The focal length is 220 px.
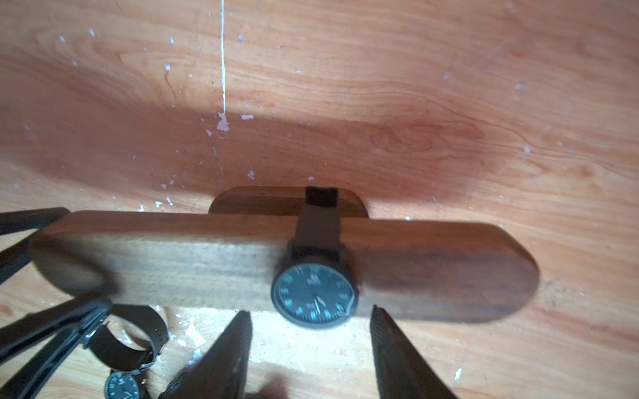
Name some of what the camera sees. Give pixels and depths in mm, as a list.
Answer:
- black watch [314,295]: 102 mm
- bar [172,263]: 112 mm

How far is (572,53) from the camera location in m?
0.15

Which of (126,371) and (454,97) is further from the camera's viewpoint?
(126,371)

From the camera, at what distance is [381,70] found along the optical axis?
16.3cm

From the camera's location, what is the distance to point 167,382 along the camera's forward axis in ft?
0.79

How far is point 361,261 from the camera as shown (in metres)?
0.10

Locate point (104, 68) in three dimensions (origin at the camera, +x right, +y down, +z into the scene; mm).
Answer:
(-167, -95, 180)

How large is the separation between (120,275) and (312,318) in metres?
0.10

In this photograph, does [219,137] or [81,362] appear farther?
[81,362]

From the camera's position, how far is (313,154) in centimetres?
17.9

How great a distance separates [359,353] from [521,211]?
0.588 ft

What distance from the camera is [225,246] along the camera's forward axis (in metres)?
0.11

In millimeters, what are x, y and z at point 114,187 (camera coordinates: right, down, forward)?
(-177, -6, 200)

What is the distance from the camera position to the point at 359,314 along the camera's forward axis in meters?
0.11

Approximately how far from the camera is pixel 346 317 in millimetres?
105

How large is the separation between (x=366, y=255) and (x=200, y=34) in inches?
7.42

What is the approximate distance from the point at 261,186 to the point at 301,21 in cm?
11.8
